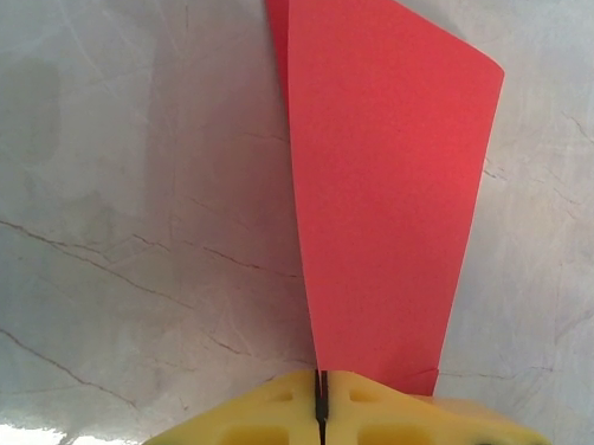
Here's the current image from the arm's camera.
up-down alignment to the red paper at (392, 100), tool frame: up: 4.4 cm
side offset from the jaws to the red paper at (392, 100): right: 2.2 cm
the red paper at (392, 100) forward separation from the jaw tips along the gripper's pointing direction: 7.4 cm
